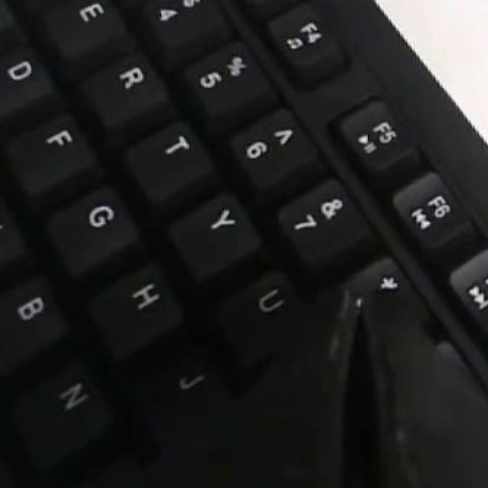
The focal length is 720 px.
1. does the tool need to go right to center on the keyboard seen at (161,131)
no
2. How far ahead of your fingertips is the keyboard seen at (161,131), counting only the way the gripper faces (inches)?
1.6
